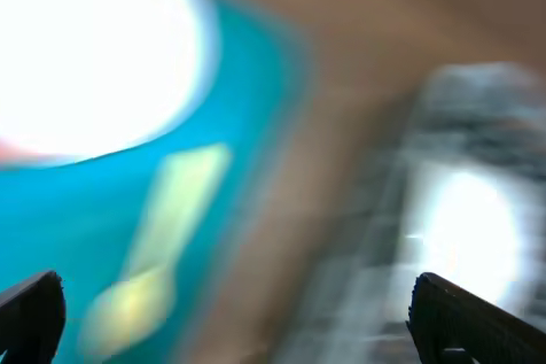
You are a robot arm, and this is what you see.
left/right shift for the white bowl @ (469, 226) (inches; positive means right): 8.3
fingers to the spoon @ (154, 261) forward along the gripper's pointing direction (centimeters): 15.5
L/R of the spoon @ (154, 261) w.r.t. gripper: left
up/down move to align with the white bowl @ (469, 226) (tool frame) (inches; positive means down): 5.0
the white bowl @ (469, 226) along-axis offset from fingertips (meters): 0.208
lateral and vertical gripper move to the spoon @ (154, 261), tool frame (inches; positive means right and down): -2.5, 4.8
